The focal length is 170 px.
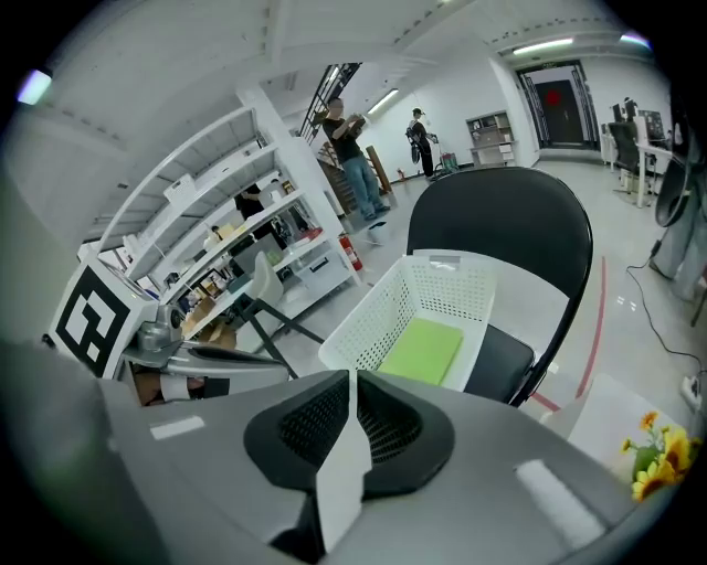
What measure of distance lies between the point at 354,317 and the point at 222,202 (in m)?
1.88

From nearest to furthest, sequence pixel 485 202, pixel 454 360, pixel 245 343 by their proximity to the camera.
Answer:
pixel 485 202 < pixel 454 360 < pixel 245 343

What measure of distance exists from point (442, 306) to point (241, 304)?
1310 mm

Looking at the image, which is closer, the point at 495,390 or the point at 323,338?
the point at 495,390

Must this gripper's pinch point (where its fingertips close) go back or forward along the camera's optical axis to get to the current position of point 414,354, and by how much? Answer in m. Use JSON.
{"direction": "forward", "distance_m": 0.299}

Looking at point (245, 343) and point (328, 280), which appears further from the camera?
point (328, 280)

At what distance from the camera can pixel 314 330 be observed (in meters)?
1.42

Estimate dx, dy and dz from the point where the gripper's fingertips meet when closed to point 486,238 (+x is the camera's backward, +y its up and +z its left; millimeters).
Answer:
(-179, 154, -282)

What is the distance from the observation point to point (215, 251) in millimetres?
1020

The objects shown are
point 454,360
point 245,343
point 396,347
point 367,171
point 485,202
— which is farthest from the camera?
point 367,171

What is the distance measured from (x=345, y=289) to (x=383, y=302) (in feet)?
4.25

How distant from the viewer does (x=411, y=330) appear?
1.536 feet

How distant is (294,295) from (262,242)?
2.115 feet

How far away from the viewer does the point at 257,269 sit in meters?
1.05

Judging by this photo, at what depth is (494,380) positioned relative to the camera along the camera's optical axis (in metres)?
0.28

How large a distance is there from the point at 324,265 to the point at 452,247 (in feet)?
3.79

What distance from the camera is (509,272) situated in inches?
10.49

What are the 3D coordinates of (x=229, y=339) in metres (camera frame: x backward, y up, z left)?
(-1.437, -0.530, 1.275)

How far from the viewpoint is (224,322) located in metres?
1.47

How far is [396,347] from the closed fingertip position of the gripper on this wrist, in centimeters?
38.0

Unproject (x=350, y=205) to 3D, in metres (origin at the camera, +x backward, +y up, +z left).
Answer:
(-3.914, 2.045, 0.080)

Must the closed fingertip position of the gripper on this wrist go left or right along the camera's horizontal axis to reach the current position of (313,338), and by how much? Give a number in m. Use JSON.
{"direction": "left", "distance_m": 0.265}

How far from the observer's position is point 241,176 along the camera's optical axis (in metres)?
1.08

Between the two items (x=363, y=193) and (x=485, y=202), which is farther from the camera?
(x=363, y=193)

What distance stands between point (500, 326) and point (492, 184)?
0.35 m

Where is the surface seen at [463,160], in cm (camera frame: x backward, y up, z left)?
(-276.3, 281.4, -241.7)

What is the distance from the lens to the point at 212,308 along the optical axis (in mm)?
1234
